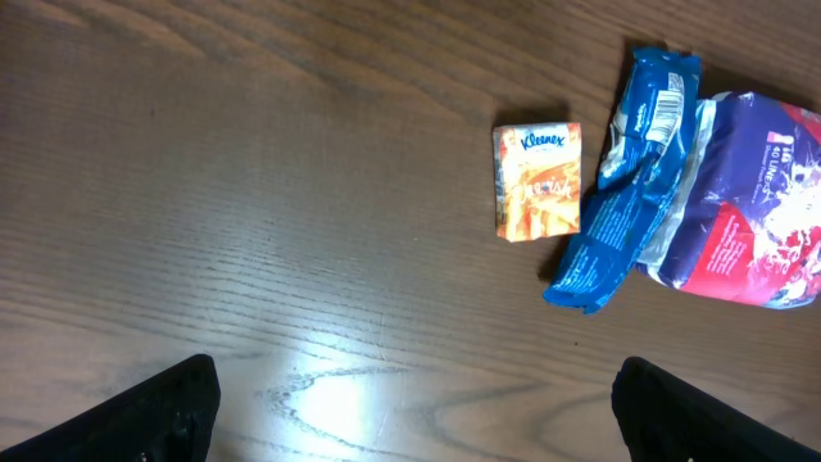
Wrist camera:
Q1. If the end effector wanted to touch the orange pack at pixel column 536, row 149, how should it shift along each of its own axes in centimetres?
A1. 7.7 centimeters right / 0.4 centimeters up / 18.5 centimeters forward

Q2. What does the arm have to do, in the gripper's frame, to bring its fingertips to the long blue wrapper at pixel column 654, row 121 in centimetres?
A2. 15.7 centimeters right / 1.8 centimeters up / 20.2 centimeters forward

